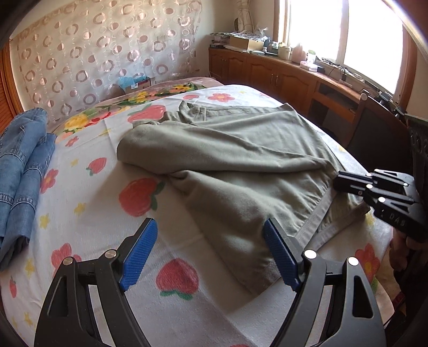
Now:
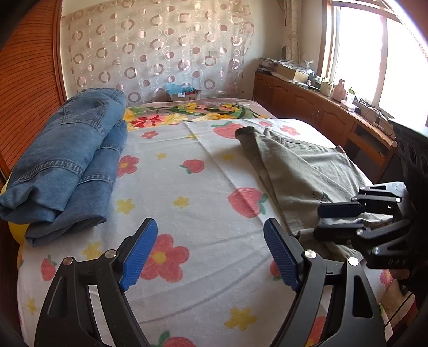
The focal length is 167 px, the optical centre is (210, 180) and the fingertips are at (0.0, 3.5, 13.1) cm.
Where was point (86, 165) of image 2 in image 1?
[13, 191]
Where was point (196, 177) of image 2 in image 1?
[96, 177]
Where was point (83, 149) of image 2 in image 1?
[7, 180]
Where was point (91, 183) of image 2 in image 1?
[16, 207]
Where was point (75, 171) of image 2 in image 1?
[4, 200]
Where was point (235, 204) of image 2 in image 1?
[125, 201]
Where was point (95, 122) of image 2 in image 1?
[14, 150]
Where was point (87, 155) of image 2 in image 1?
[11, 183]
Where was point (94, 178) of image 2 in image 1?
[18, 202]
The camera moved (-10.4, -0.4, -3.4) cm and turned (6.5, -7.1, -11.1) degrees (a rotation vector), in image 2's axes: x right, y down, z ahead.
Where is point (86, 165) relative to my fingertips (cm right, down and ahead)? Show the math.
Same point in image 1: (13, 191)
Lens distortion: too large to triangulate
Depth by eye ≈ 16.6 cm
Right of the camera ≈ -15.6 cm
Down from the camera ≈ -1.9 cm
From the fingertips = (right, down, depth) − fingertips = (-15.6, -1.9, 16.6) − (0.0, 3.5, 13.1) = (-15.6, -5.4, 3.5) cm
Between the fingers? no
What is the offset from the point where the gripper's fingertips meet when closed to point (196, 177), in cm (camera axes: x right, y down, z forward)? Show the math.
Same point in image 1: (96, 177)
Lens distortion: too large to triangulate
Depth by eye ≈ 23.1 cm
Right of the camera = (x − centre x) × depth ÷ focal length = (196 − 210) × 23.1 ÷ 167 = -1.9 cm
Down from the camera = (y − centre y) × depth ÷ focal length = (177 − 180) × 23.1 ÷ 167 = -0.4 cm
From the fingertips = (right, down, depth) − fingertips = (-1.9, -0.4, 23.1) − (0.0, 3.5, 13.1) = (-1.9, -3.9, 10.0) cm
Between the fingers? no
